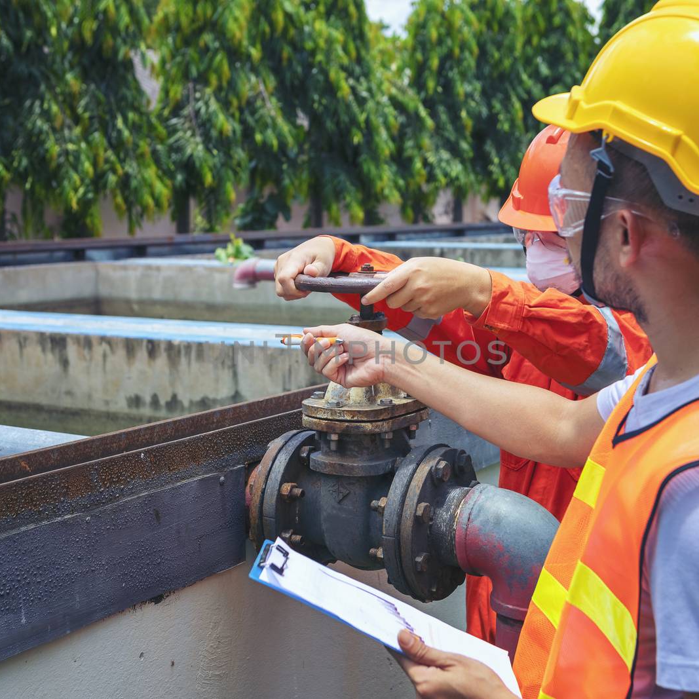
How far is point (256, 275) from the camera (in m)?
3.18
